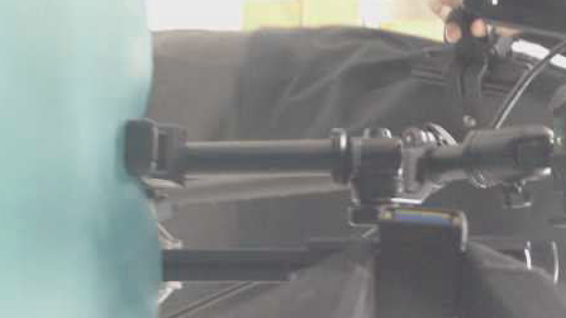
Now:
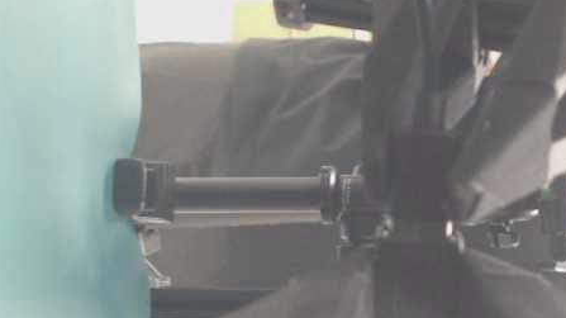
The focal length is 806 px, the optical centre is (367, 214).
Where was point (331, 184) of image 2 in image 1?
[341, 146]
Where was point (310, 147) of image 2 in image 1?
[323, 127]
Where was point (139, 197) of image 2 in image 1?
[151, 157]
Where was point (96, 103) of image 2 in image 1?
[106, 61]
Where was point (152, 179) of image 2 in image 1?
[163, 142]
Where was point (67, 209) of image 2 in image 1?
[77, 164]
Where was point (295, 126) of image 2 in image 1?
[307, 105]
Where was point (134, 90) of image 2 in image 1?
[144, 53]
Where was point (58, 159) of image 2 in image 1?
[68, 112]
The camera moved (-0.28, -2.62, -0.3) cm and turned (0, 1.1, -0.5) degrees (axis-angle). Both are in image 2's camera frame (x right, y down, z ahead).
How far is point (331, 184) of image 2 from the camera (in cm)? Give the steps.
Same point in image 1: (341, 146)
Lens distortion: small
Without the rotation = (341, 146) rotated by (0, -1.1, 0.5) degrees = (326, 146)
Parallax in y = 146 - 184 = -38 px
Pixels from centre = 146 - 214 = -68 px
Depth = (focal length * move down - pixels from centre * move ahead) / parallax = (806 * (-2.62) - (-68) * (-0.3)) / (-38) = (-2111.72 - 20.4) / (-38) = -2132.12 / (-38) = 56.1 cm
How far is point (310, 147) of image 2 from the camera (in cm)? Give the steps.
Same point in image 1: (323, 127)
Lens distortion: small
Without the rotation = (323, 127) rotated by (0, -1.1, 0.5) degrees = (308, 126)
Parallax in y = 126 - 147 = -21 px
Pixels from centre = 126 - 214 = -88 px
Depth = (focal length * move down - pixels from centre * move ahead) / parallax = (806 * (-2.62) - (-88) * (-0.3)) / (-21) = (-2111.72 - 26.4) / (-21) = -2138.12 / (-21) = 101.8 cm
